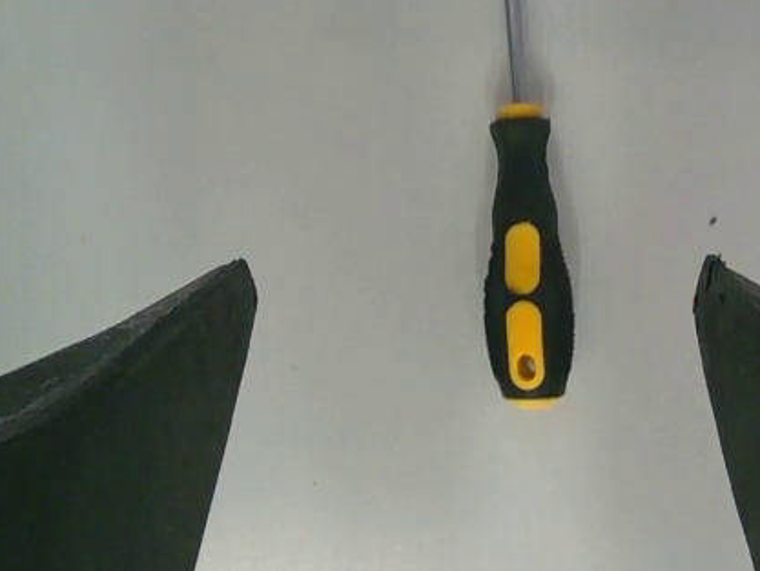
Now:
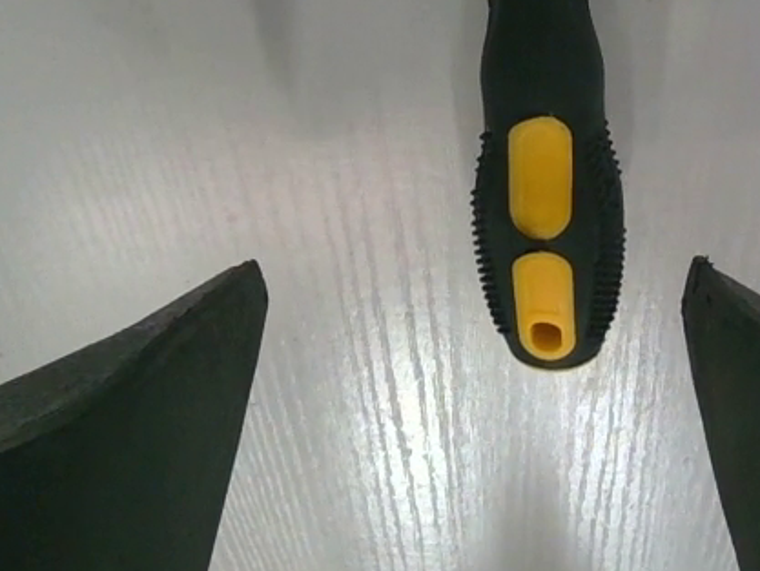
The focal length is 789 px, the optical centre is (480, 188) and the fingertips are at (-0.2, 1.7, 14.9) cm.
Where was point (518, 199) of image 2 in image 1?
[510, 270]
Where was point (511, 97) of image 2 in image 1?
[507, 215]
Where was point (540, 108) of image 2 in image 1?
[522, 218]
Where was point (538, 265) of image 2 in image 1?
[522, 310]
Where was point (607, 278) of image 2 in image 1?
[565, 335]
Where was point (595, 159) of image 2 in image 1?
[553, 253]
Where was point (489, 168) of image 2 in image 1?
[493, 260]
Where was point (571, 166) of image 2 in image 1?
[539, 252]
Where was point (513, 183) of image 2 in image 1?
[507, 261]
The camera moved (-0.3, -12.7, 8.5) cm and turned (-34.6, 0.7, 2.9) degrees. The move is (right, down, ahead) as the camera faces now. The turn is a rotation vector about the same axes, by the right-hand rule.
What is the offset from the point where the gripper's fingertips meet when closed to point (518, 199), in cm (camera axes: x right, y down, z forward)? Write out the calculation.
In image 1: (510, 270)
Lens distortion: small
Corrected for the turn = (510, 270) rotated by (34.6, -0.7, -2.9) degrees = (495, -245)
Parallax in y = -245 − 199 = -444 px
Pixels from centre = -245 − 188 = -433 px
Depth = (focal length × move down − pixels from centre × move ahead) / parallax = (789 × (-12.7) − (-433) × 8.5) / (-444) = (-10020.3 − (-3680.5)) / (-444) = -6339.8 / (-444) = 14.3 cm
Right of the camera = (x − centre x) × depth / focal length = (518 − 480) × 14.3 / 789 = 0.7 cm
Down from the camera = (y − centre y) × depth / focal length = (199 − 188) × 14.3 / 789 = 0.2 cm
Offset = (right, down, depth) − fingertips = (0.7, 0.2, 14.3) − (-0.2, 1.7, 14.9) = (0.9, -1.5, -0.6) cm
Between the fingers? maybe
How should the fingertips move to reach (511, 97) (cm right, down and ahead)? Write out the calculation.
In image 1: (507, 215)
Lens distortion: small
Corrected for the turn = (507, 215) rotated by (34.6, -0.7, -2.9) degrees = (489, -319)
Parallax in y = -319 − 97 = -416 px
Pixels from centre = -319 − 188 = -507 px
Depth = (focal length × move down − pixels from centre × move ahead) / parallax = (789 × (-12.7) − (-507) × 8.5) / (-416) = (-10020.3 − (-4309.5)) / (-416) = -5710.8 / (-416) = 13.7 cm
Right of the camera = (x − centre x) × depth / focal length = (511 − 480) × 13.7 / 789 = 0.5 cm
Down from the camera = (y − centre y) × depth / focal length = (97 − 188) × 13.7 / 789 = -1.6 cm
Offset = (right, down, depth) − fingertips = (0.5, -1.6, 13.7) − (-0.2, 1.7, 14.9) = (0.7, -3.3, -1.2) cm
Between the fingers? no
